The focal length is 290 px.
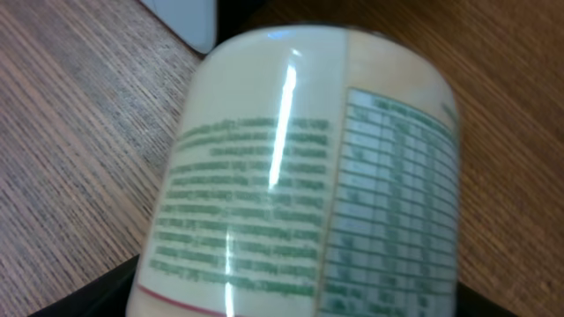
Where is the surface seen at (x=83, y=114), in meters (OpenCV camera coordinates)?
(-0.078, -0.017, 0.112)

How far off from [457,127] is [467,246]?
1.90 inches

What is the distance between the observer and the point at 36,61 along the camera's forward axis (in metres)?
0.117

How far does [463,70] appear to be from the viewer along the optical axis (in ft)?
0.418

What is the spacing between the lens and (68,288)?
3.83 inches

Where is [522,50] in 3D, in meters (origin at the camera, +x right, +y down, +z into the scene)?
(0.113, -0.050, 0.132)

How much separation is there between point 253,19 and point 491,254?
0.136 m

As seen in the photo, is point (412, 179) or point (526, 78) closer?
point (412, 179)

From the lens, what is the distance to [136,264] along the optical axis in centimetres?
7.7

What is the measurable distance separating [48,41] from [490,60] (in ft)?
0.638

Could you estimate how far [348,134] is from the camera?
0.057 metres

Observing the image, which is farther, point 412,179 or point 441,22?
point 441,22

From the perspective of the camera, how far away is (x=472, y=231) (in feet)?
0.361

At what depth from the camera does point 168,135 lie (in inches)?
4.42

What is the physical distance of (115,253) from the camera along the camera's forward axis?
3.97 inches

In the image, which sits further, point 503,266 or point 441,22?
point 441,22

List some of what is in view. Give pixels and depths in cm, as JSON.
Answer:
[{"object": "cream bottle", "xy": [300, 167], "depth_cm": 5.4}]

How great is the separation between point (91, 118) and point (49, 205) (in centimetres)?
3.6
